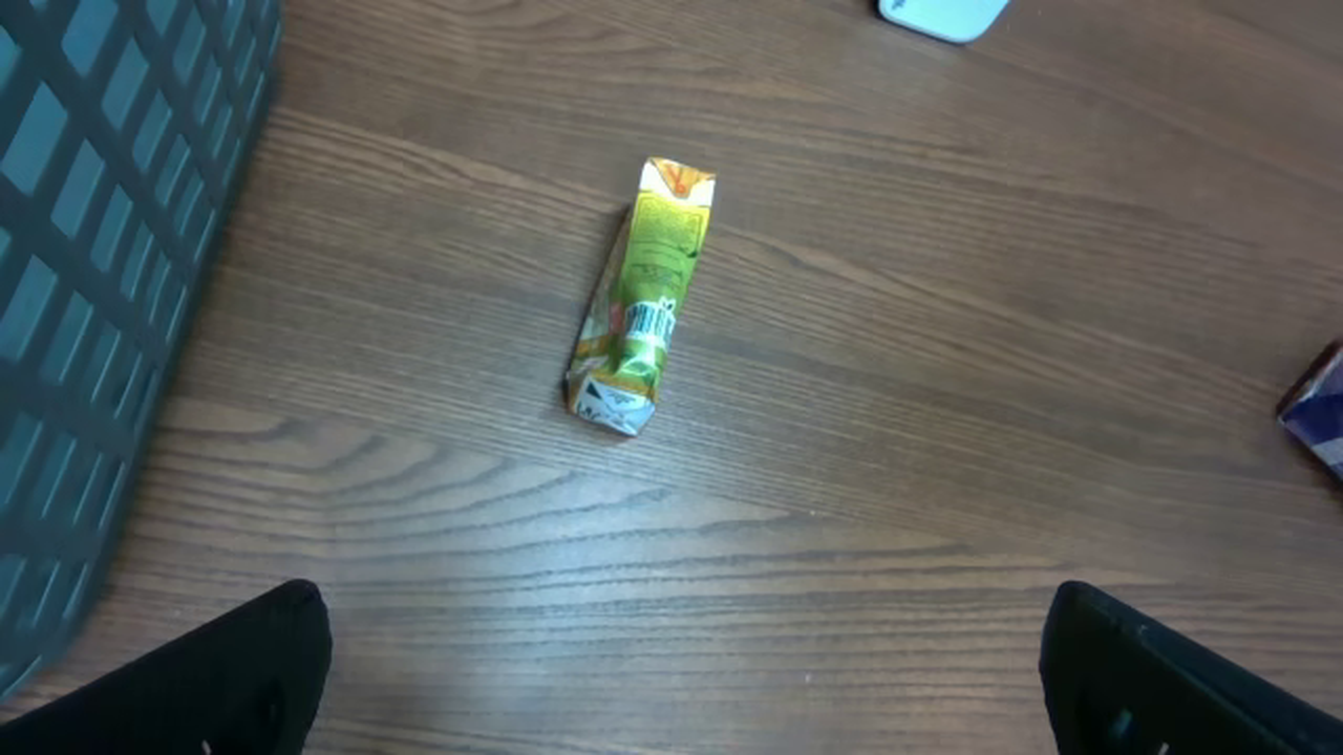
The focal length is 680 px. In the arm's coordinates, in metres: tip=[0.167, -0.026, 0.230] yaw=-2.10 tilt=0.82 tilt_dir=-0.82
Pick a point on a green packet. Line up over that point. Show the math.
Green packet: at (617, 365)
Spot straight below the gripper: (518, 608)
Error right in the image ≈ 0.031 m
Error up in the image ≈ 0.105 m
Image right, in the arm's axes = (cos(yaw), sin(yaw)) = (cos(-2.10), sin(-2.10)) = (-0.505, -0.863)
Image up, in the arm's axes = (-sin(yaw), cos(yaw)) = (0.863, -0.505)
Move = error right × image right + error up × image up = 0.031 × (-0.505, -0.863) + 0.105 × (0.863, -0.505) = (0.075, -0.080) m
Target = tip + move = (0.167, -0.026) + (0.075, -0.080) = (0.242, -0.106) m
Distance to move = √(0.075² + (-0.080)²) = 0.110 m
Already lined up (within 0.02 m)? 0.110 ≥ 0.02, so no
